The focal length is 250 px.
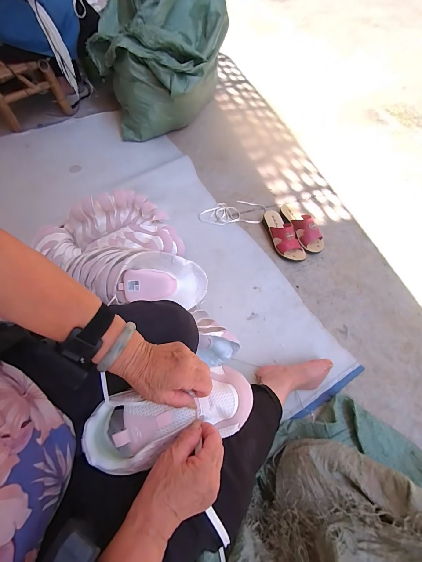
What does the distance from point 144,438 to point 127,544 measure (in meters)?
0.103

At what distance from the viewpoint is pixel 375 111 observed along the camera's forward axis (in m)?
1.389

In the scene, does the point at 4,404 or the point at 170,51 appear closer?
the point at 4,404

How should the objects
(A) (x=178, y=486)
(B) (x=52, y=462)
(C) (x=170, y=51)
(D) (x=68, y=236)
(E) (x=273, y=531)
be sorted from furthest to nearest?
(C) (x=170, y=51), (D) (x=68, y=236), (E) (x=273, y=531), (B) (x=52, y=462), (A) (x=178, y=486)

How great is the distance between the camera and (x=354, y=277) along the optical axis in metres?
0.874

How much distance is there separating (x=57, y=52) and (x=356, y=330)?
1.510m

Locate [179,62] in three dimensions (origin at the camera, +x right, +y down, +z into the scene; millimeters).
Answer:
(-117, -799, 901)

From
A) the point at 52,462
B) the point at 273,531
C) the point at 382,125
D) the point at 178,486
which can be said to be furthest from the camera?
the point at 382,125

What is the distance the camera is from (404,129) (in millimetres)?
1313

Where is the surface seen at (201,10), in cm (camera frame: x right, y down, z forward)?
(-4.0, -107.1, 97.1)

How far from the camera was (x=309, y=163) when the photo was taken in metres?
1.128

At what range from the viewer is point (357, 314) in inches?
31.72

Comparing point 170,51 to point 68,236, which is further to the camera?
point 170,51

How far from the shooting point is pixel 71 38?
1.024m

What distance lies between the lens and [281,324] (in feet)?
2.553

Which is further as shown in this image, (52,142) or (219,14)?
(52,142)

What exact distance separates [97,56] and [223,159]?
71.1 cm

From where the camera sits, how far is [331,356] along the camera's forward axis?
29.30 inches

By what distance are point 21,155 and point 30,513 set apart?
1.337 meters

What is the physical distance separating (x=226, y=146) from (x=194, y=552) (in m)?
1.257

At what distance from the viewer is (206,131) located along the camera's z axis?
1.192 metres

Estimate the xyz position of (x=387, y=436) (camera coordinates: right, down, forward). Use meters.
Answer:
(0.438, 0.382, 0.652)

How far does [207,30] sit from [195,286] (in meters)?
1.139
